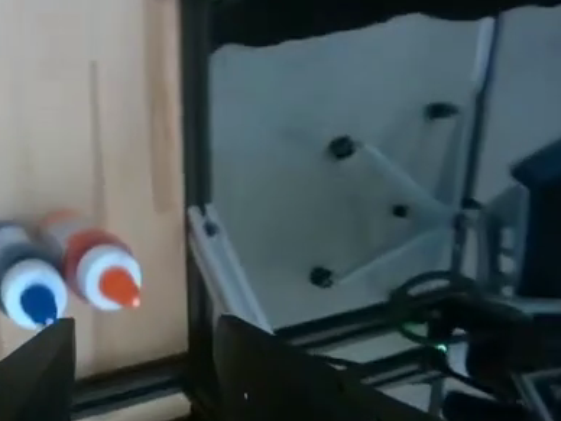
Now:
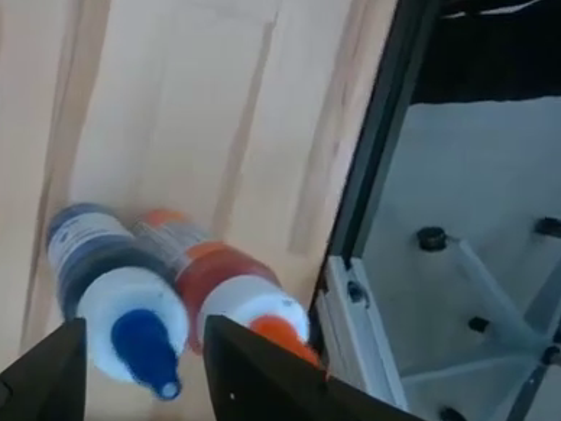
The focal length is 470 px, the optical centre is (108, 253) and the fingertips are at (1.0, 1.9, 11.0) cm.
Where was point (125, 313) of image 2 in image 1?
[26, 289]
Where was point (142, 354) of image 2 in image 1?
[39, 310]
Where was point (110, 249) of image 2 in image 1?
[13, 255]
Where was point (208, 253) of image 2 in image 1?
[76, 238]
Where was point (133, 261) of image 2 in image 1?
[26, 256]
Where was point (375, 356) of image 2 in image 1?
[231, 274]
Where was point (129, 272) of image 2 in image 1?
[25, 264]
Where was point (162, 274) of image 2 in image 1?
[47, 259]
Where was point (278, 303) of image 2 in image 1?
[115, 257]
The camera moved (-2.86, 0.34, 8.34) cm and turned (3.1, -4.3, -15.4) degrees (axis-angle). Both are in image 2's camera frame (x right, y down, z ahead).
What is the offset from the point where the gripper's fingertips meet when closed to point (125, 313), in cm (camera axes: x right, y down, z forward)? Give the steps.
In image 1: (26, 289)
Lens distortion: small
With the camera's turn undone = (26, 289) rotated by (-3.1, 4.3, 15.4) degrees = (51, 296)
Parallax in x = 51 - 125 = -74 px
Pixels from centre = 51 - 108 = -57 px
Depth = (focal length * move right - pixels from centre * move ahead) / parallax = (470 * (-2.86) - (-57) * 8.34) / (-74) = (-1344.2 - (-475.38)) / (-74) = -868.82 / (-74) = 11.7 cm
Right of the camera = (x - centre x) * depth / focal length = (125 - 108) * 11.7 / 470 = 0.4 cm
Down from the camera = (y - centre y) * depth / focal length = (313 - 253) * 11.7 / 470 = 1.5 cm
From the fingertips = (right, down, depth) - fingertips = (0.4, 1.5, 11.7) - (1.0, 1.9, 11.0) = (-0.6, -0.4, 0.7) cm
Between the fingers? maybe
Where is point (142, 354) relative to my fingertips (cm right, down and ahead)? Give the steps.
In image 1: (39, 310)
Lens distortion: small
With the camera's turn undone = (39, 310) rotated by (-3.1, 4.3, 15.4) degrees = (58, 319)
Parallax in x = 58 - 142 = -84 px
Pixels from centre = 58 - 108 = -50 px
Depth = (focal length * move right - pixels from centre * move ahead) / parallax = (470 * (-2.86) - (-50) * 8.34) / (-84) = (-1344.2 - (-417)) / (-84) = -927.2 / (-84) = 11.0 cm
Right of the camera = (x - centre x) * depth / focal length = (142 - 108) * 11.0 / 470 = 0.8 cm
Down from the camera = (y - centre y) * depth / focal length = (354 - 253) * 11.0 / 470 = 2.4 cm
From the fingertips = (right, down, depth) - fingertips = (0.8, 2.4, 11.0) - (1.0, 1.9, 11.0) = (-0.2, 0.5, 0.0) cm
Between the fingers? yes
